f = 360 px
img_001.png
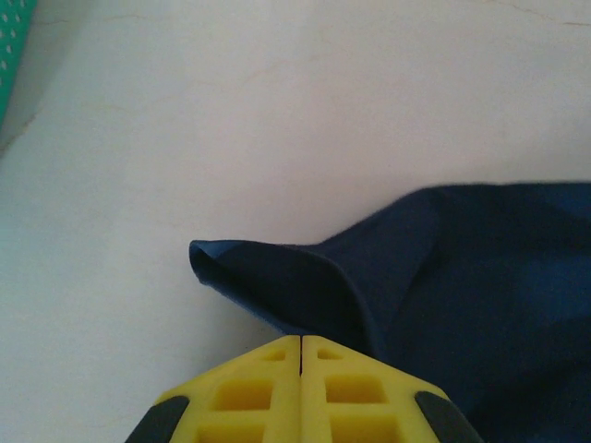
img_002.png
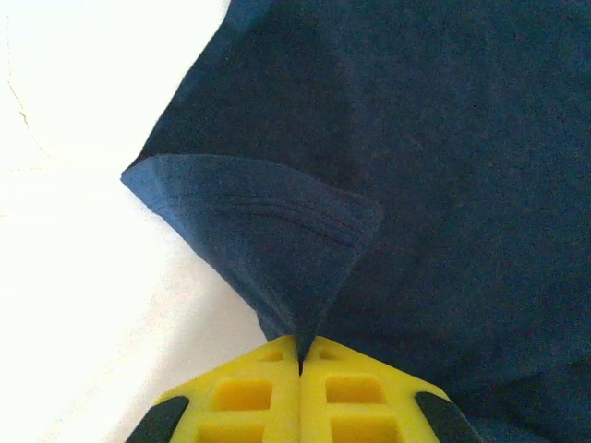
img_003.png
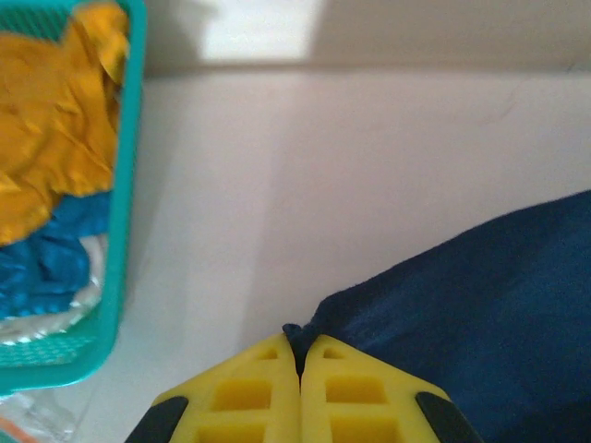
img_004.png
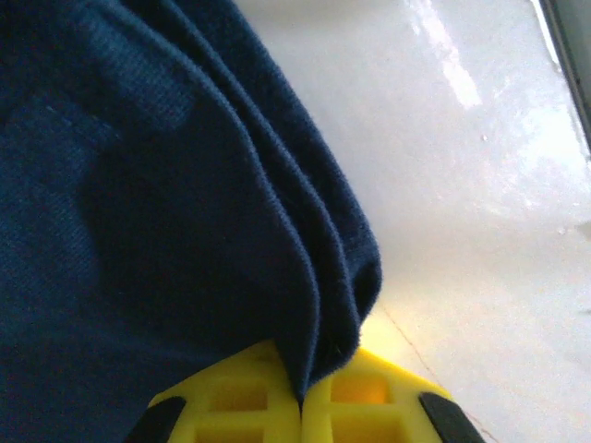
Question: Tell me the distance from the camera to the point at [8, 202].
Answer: 6.7 cm

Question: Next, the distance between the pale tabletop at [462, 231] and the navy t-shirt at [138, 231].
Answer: 6.9 cm

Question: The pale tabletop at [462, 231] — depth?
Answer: 8.0 cm

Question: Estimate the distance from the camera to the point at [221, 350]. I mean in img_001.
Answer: 20.8 cm

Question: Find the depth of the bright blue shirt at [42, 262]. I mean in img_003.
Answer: 30.8 cm

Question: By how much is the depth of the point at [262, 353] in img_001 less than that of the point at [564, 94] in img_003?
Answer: 38.1 cm

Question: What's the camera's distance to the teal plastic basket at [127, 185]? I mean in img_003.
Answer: 27.9 cm

